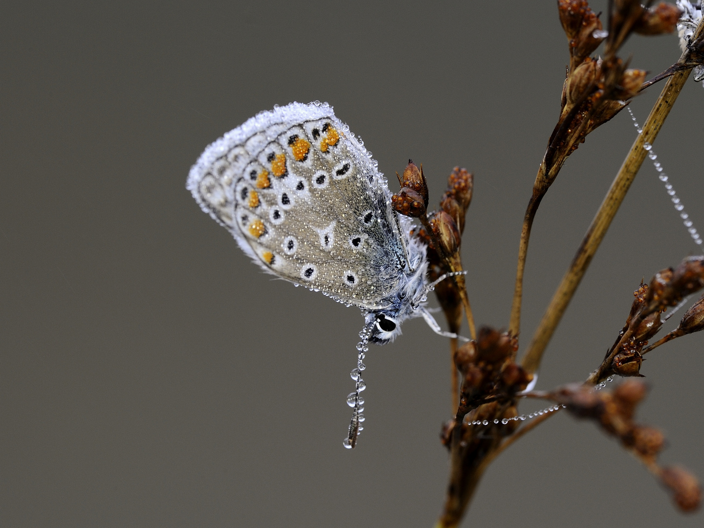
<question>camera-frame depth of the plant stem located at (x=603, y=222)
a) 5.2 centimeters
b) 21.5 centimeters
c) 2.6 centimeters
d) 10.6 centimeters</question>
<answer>a) 5.2 centimeters</answer>
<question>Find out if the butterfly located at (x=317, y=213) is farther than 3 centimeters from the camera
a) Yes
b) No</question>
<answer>a) Yes</answer>
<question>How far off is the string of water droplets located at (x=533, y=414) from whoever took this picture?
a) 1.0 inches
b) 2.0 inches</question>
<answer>b) 2.0 inches</answer>
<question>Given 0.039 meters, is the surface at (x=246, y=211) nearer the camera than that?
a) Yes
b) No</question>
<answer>b) No</answer>
